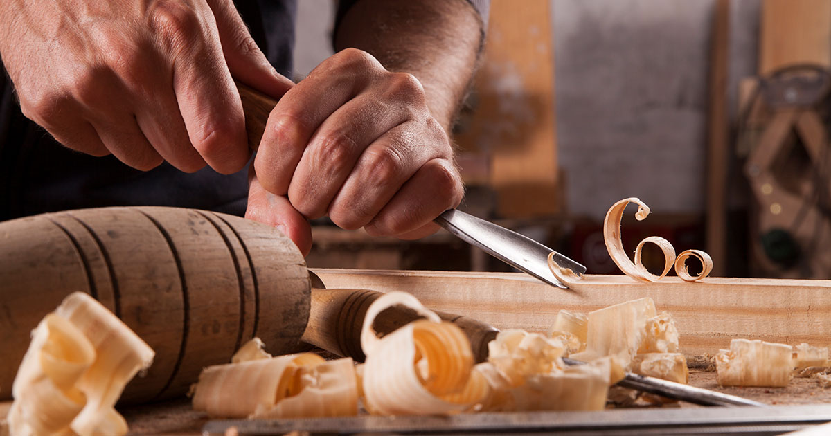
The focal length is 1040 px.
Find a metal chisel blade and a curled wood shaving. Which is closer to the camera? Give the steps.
Metal chisel blade: pixel (507, 246), depth ~ 52.4 cm
Curled wood shaving: pixel (279, 387), depth ~ 39.7 cm
Comparison: 39.7 < 52.4
Closer: curled wood shaving
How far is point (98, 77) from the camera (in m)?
0.526
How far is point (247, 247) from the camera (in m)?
0.439
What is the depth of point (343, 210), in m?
0.535
